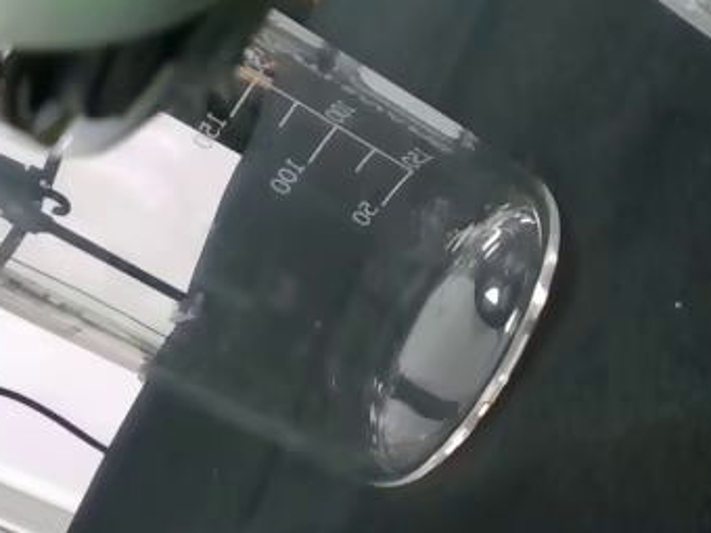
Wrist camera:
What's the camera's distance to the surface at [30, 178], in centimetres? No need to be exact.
20 centimetres
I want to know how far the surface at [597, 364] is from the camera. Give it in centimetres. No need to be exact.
18 centimetres
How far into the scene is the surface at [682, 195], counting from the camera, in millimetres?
180 millimetres
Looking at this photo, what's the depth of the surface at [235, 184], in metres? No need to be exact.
0.22 metres
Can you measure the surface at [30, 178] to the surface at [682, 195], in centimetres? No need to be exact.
10 centimetres
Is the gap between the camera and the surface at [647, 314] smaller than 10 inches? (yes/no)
Yes
